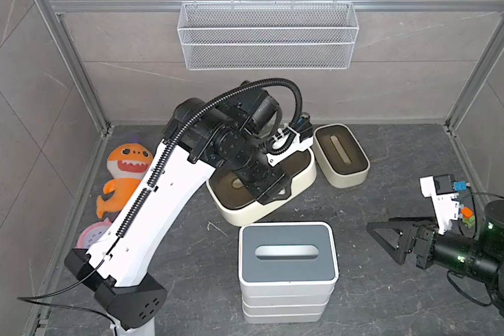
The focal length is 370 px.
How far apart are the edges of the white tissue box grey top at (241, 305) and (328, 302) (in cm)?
17.5
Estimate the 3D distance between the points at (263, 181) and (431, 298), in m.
0.576
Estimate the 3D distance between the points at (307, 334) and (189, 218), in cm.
42.2
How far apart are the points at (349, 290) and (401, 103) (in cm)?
63.7
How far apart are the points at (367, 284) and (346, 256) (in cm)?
8.3
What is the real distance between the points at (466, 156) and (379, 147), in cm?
30.4
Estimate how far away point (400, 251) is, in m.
0.551
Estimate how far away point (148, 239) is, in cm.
44.5
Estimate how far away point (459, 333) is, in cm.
82.0
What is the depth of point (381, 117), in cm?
124.8
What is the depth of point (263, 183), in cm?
58.3
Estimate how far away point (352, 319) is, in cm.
84.2
